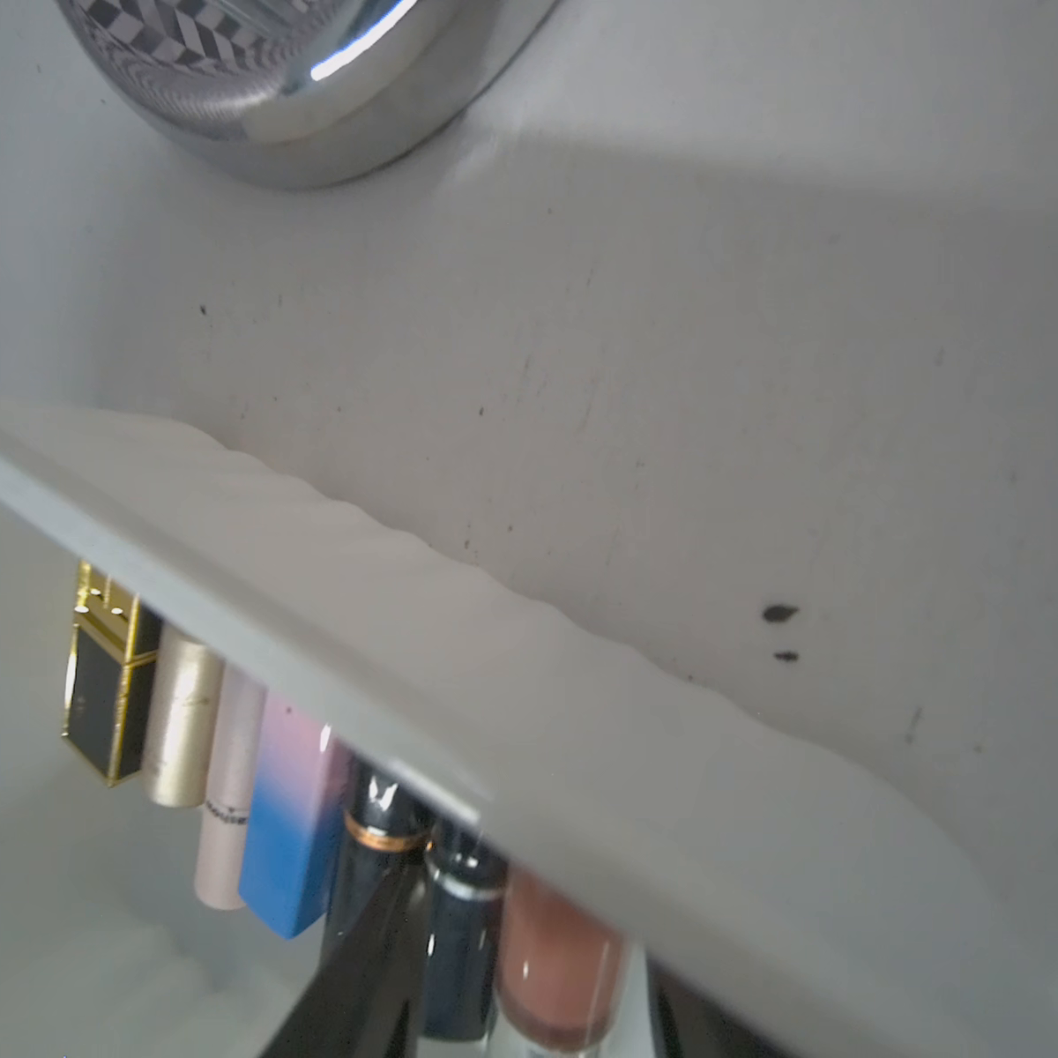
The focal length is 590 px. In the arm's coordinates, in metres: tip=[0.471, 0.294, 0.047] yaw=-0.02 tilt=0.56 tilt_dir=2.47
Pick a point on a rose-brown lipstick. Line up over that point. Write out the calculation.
Rose-brown lipstick: at (555, 961)
Where the gripper would land: (569, 799)
Gap right in the picture ≈ 0.006 m (as if seen from straight overhead; perspective puts the point's pixel left of the landing spot)
Gap up in the picture ≈ -0.015 m
Picture right, in the arm's axes = (cos(yaw), sin(yaw)) = (cos(-0.02), sin(-0.02)) = (1.000, -0.020)
Picture up, in the arm's axes = (-sin(yaw), cos(yaw)) = (0.020, 1.000)
Move = gap right * picture right + gap up * picture up = 0.006 * (1.000, -0.020) + (-0.015) * (0.020, 1.000) = (0.006, -0.015) m
Goal = tip + move = (0.471, 0.294) + (0.006, -0.015) = (0.477, 0.279) m
Length of the move = sqrt(0.006^2 + (-0.015)^2) = 0.016 m
Already lined up (within 0.02 m)? 0.016 < 0.02, so yes
